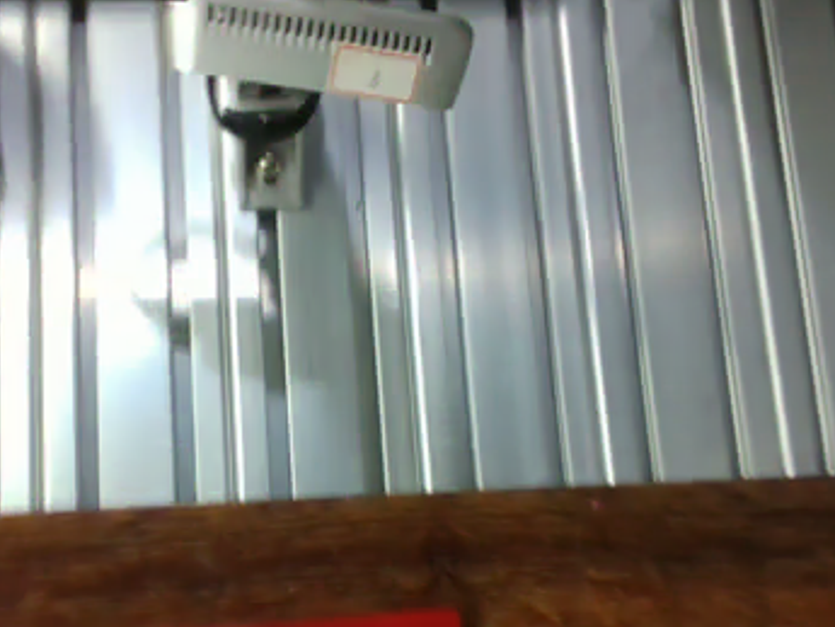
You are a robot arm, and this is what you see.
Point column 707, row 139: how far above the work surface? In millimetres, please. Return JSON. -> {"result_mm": 0}
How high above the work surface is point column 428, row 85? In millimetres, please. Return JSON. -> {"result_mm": 173}
